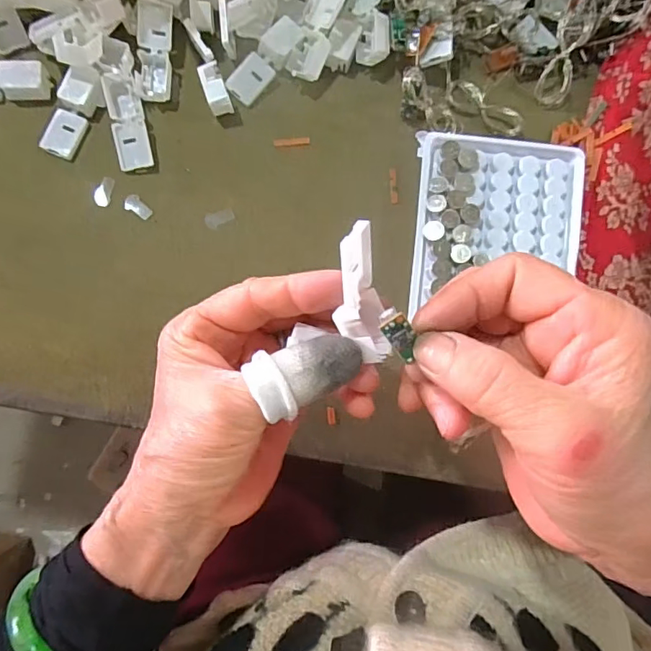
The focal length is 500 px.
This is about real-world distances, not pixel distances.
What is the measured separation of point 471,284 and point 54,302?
0.238 m

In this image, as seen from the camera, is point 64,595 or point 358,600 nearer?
point 64,595

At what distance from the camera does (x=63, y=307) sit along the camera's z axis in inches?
11.47

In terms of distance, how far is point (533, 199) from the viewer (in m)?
0.302

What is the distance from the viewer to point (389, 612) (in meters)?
0.278

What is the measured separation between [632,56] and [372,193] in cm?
17.0

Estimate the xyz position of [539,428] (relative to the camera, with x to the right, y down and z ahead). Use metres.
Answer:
(0.065, 0.032, 0.154)

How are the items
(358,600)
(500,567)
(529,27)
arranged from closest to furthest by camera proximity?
(358,600) → (529,27) → (500,567)

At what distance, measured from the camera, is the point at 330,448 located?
0.947 feet

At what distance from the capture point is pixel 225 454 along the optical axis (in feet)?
0.627

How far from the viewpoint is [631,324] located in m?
0.163

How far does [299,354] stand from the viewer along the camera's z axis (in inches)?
7.60

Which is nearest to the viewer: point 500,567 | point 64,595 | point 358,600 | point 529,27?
point 64,595

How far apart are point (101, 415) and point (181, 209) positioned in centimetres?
12.9

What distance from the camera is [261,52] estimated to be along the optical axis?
12.02 inches

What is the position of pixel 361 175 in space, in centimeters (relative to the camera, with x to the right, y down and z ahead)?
(2.2, -9.2, 31.1)

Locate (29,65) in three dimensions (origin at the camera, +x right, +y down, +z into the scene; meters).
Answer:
(-0.175, -0.153, 0.298)

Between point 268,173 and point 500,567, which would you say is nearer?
point 268,173

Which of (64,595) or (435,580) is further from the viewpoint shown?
(435,580)

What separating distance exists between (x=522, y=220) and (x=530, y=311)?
140 mm

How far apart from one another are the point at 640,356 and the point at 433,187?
0.549ft

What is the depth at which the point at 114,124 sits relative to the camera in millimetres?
298

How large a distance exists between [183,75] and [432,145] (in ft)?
0.518
